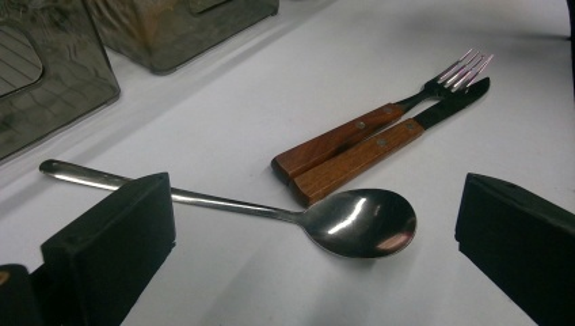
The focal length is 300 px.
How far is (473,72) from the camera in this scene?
0.251 meters

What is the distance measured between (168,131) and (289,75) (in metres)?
0.100

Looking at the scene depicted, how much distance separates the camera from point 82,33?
15.3 centimetres

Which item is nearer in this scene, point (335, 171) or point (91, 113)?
point (335, 171)

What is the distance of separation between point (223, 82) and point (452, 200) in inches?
6.56

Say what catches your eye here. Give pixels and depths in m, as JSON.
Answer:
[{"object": "knife", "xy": [366, 154], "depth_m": 0.165}, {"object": "steel spoon", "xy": [360, 220], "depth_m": 0.133}, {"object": "fork", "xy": [353, 128], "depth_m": 0.177}]

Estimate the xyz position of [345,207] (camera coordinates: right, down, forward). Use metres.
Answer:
(0.027, 0.021, 0.138)

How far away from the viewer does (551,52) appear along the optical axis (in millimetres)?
293

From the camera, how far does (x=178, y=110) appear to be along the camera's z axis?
188 millimetres

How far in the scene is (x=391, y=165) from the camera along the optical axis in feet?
0.579

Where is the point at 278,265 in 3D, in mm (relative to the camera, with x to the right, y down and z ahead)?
(-4, 46, 131)

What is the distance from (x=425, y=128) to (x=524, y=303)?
0.143 m

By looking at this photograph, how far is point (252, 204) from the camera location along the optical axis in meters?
0.149

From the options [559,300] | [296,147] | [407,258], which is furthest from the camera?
[296,147]

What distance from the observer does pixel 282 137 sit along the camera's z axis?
0.597 ft

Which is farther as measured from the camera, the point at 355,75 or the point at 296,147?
the point at 355,75

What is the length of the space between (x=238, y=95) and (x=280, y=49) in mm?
72

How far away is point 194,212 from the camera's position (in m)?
0.144
